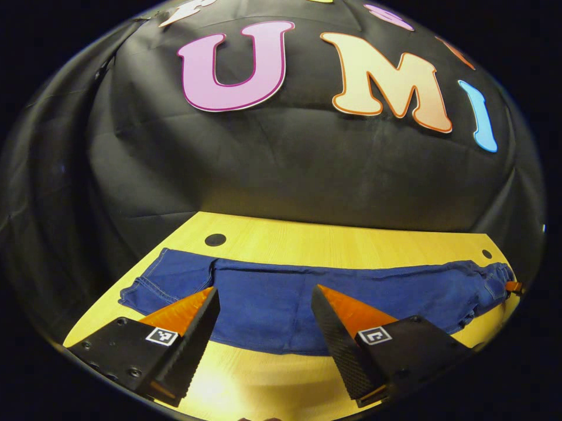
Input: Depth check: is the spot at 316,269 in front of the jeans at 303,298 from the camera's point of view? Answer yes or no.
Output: no
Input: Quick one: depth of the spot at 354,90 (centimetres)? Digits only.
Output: 30
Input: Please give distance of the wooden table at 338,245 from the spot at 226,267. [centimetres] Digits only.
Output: 26
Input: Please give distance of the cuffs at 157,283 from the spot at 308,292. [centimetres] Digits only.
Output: 28
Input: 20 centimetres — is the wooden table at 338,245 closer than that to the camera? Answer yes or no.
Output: no
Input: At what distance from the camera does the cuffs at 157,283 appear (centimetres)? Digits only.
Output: 27
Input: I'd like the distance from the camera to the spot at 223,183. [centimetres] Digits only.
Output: 49
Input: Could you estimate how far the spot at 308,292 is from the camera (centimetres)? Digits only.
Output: 27
